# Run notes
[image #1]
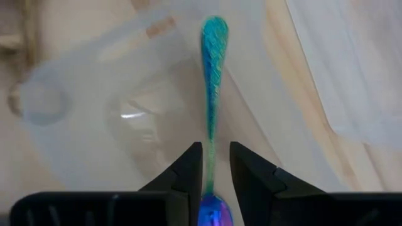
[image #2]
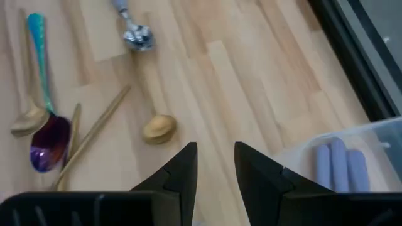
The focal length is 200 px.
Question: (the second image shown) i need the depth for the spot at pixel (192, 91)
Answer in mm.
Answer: approx. 245 millimetres

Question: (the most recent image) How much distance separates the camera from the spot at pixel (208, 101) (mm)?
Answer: approx. 242 millimetres

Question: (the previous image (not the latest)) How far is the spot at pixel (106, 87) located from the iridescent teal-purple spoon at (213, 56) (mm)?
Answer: approx. 99 millimetres

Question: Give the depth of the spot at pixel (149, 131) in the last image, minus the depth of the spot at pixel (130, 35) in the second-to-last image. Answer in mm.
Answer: 44 millimetres

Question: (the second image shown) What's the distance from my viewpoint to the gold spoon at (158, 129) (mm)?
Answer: approx. 224 millimetres

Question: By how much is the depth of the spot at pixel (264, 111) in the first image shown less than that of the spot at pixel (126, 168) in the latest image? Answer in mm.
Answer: 29 millimetres

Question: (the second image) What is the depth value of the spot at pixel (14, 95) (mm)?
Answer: approx. 240 millimetres

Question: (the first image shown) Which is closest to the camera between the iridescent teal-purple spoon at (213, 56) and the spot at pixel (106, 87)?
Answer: the iridescent teal-purple spoon at (213, 56)

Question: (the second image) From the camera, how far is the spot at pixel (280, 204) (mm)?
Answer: approx. 61 millimetres

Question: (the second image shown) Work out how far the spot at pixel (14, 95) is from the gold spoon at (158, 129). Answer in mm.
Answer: approx. 180 millimetres

